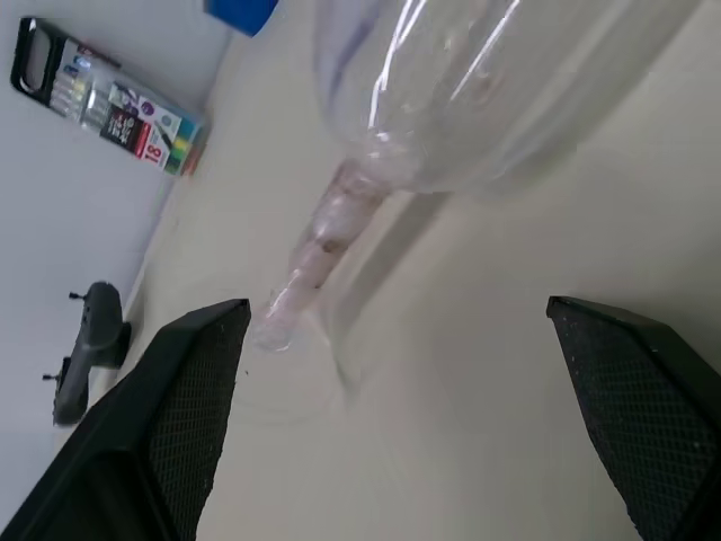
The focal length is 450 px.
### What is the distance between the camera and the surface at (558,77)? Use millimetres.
114 millimetres

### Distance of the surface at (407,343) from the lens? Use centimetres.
14.0 centimetres

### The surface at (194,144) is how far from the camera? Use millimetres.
483 millimetres

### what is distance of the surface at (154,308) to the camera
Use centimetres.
49.7 centimetres

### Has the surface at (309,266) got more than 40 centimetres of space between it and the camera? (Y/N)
N

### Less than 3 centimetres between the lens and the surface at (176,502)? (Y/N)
N

